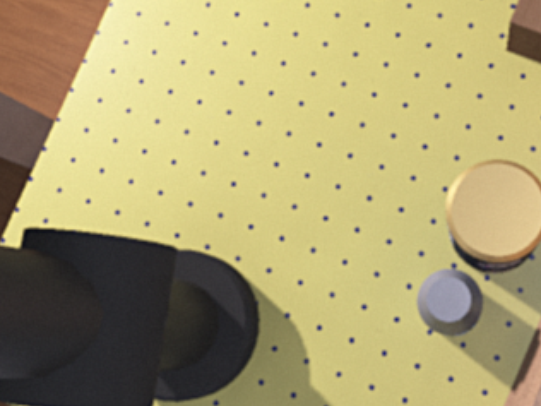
Measured in 3D, the distance from the can at (497, 214) to the point at (255, 65) is 280 millimetres.
The point at (315, 216) sits 716 millimetres from the camera.
In the comparison between the can at (497, 214) and the point at (418, 36), the closer to the camera is the can at (497, 214).
The point at (499, 322) sits 665 millimetres from the camera.
The z-distance from the camera to the point at (184, 367) is 682 millimetres.
In camera coordinates, the point at (168, 319) has a depth of 576 millimetres.
The segment joining the point at (168, 319) and the point at (180, 369) has a length of 122 millimetres.
